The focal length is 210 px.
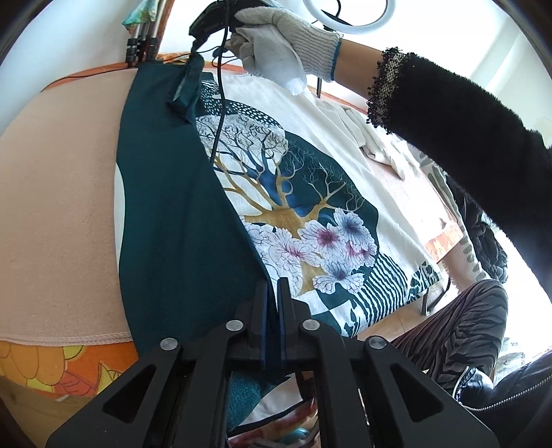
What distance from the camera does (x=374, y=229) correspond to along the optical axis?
246mm

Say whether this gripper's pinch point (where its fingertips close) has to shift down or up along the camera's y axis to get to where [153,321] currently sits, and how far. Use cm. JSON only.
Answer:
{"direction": "down", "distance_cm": 2.2}

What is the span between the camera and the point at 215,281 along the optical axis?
0.129 metres

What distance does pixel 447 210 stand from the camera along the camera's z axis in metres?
0.524

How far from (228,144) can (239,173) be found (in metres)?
0.048

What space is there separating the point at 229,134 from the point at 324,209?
0.143 meters

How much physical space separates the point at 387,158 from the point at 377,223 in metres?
0.218

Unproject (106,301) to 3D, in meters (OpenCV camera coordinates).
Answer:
(-0.109, 0.048, 0.102)

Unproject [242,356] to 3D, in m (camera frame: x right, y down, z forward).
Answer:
(-0.010, 0.044, 0.062)

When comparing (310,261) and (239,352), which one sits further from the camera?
(310,261)

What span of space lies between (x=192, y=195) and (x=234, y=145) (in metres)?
0.100

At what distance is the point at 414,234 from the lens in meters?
0.275

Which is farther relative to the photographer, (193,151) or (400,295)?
(400,295)

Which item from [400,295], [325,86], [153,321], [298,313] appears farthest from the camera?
[325,86]

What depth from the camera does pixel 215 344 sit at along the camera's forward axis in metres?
0.064

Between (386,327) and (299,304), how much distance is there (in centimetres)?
74.8

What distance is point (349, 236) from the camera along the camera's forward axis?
0.222 metres

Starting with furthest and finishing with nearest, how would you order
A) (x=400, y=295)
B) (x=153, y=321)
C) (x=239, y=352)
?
(x=400, y=295)
(x=153, y=321)
(x=239, y=352)

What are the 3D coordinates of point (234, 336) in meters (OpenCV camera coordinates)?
(-0.014, 0.039, 0.069)

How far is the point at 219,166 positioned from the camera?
0.203m

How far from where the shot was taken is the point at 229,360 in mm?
62

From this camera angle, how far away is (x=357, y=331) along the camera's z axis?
17.1 cm

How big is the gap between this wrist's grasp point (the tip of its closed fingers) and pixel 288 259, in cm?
4.8

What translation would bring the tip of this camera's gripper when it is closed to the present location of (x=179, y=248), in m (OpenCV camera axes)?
(-0.063, -0.021, 0.005)

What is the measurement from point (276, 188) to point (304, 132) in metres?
0.158

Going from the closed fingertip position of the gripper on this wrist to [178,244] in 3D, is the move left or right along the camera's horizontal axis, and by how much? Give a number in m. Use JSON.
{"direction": "left", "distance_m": 0.065}

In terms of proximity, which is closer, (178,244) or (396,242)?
(178,244)
